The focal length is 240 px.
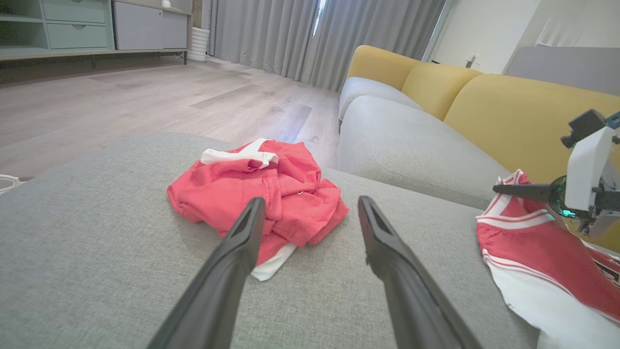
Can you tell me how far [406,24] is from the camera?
2.965 meters

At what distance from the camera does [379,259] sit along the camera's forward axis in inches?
3.10

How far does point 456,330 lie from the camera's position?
0.172 feet

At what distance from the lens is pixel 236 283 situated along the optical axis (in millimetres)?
71

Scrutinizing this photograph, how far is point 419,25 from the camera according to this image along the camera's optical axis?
2951 mm

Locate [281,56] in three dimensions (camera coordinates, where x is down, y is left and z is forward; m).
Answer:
(-1.815, 0.404, 3.317)

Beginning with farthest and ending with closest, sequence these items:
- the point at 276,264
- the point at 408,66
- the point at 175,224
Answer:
the point at 408,66
the point at 175,224
the point at 276,264

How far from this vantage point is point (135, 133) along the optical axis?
1061 mm

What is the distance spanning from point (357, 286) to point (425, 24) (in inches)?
147.86

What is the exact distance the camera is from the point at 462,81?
4.683ft

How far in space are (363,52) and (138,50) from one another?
2065 mm

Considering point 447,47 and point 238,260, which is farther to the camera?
point 447,47

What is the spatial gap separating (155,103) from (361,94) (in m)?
1.307

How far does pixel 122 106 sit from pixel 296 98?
1.561m

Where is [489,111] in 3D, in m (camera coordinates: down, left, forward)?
(-0.342, -0.841, 1.077)

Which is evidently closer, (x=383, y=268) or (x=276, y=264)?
(x=383, y=268)

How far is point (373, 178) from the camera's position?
0.596 m
